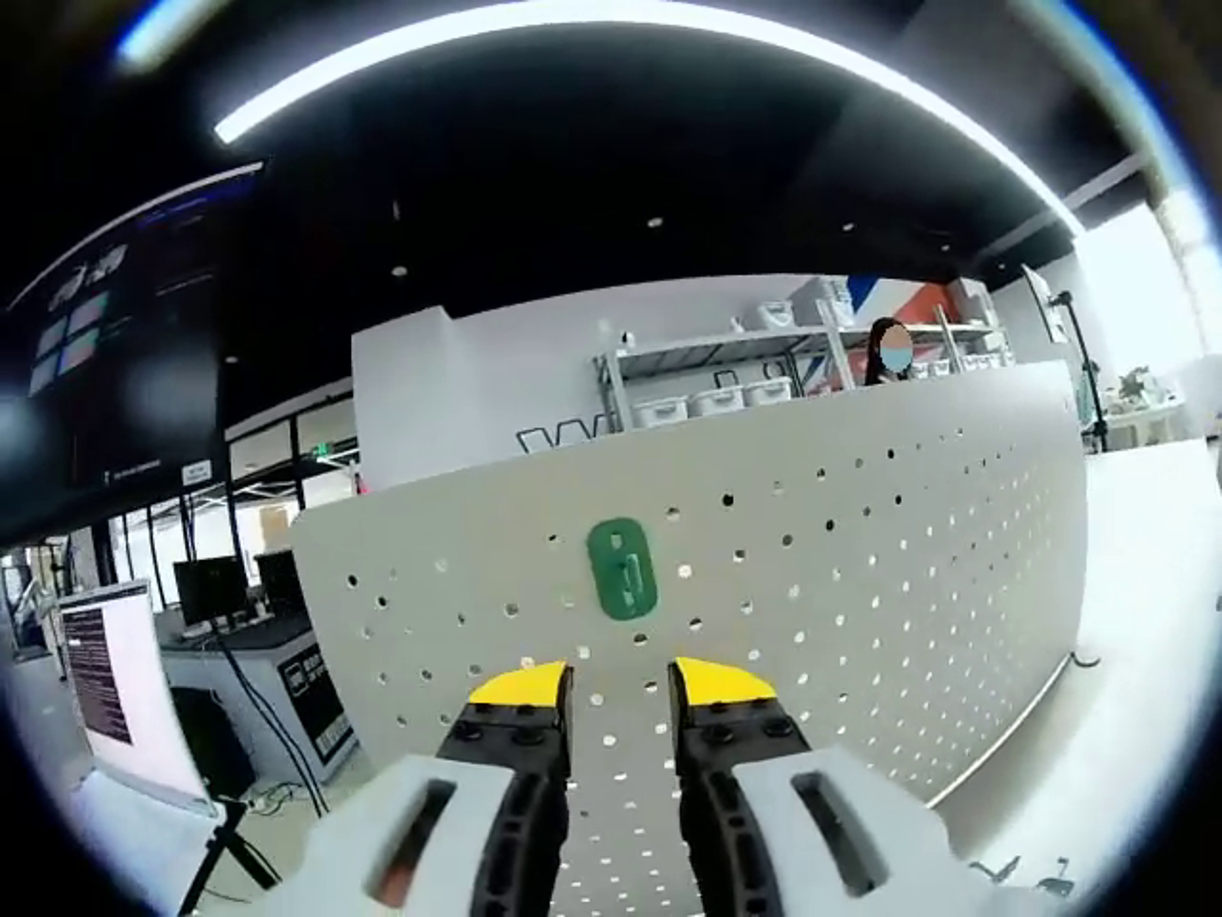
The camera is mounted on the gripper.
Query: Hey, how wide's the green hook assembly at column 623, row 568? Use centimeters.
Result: 2.5 cm.
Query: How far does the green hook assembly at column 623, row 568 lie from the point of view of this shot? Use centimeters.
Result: 16.8 cm.
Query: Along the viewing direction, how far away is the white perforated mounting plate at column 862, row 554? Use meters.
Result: 0.178 m.
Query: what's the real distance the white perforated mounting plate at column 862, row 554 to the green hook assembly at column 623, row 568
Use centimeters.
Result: 12.4 cm.
